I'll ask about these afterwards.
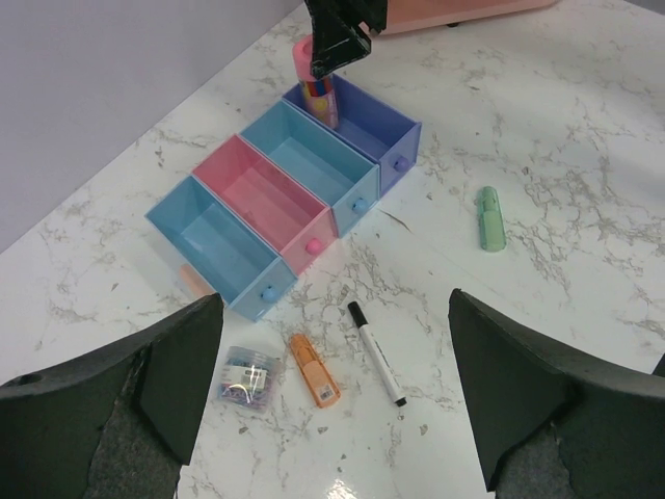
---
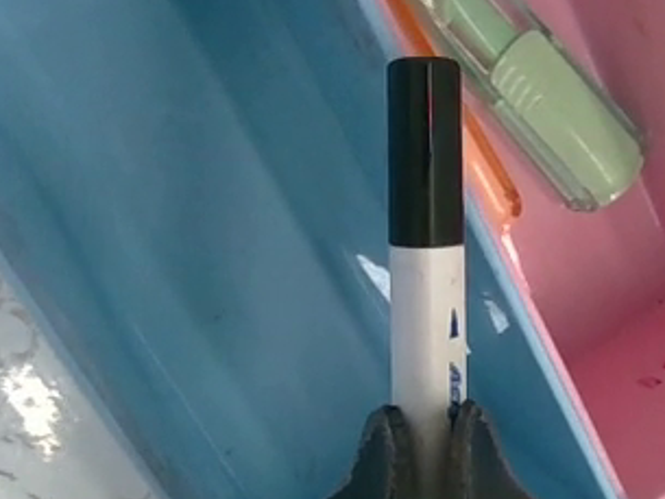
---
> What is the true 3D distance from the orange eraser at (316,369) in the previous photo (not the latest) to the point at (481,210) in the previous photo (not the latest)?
272 millimetres
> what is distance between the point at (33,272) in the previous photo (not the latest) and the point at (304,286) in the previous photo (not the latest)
371 millimetres
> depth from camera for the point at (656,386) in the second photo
202 millimetres
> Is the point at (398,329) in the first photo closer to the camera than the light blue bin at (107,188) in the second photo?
no
